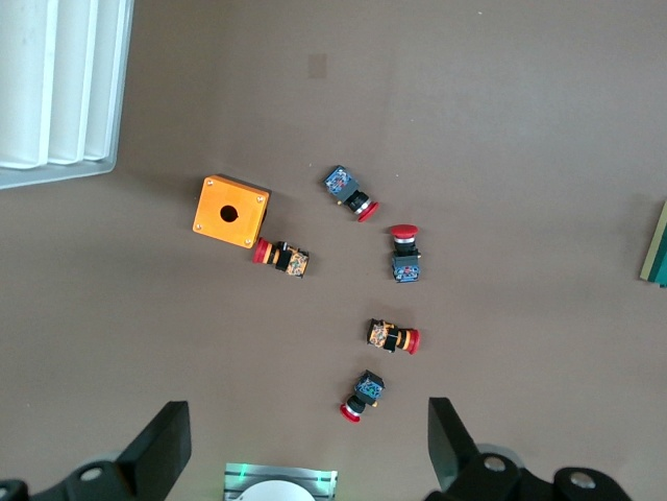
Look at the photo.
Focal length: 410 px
In this image, is the point at x=52, y=314 over 88 centimetres away from the camera? Answer yes or no. no
distance from camera to the point at x=214, y=439? No need to be exact. Write numbers in words. sixty-seven centimetres
Estimate the distance from the camera to the point at x=230, y=228. No need to be exact. Write numbers in words. fifty-one centimetres
Depth estimate for the point at x=318, y=336, please. No need to be exact. Write numbers in words. sixty-two centimetres
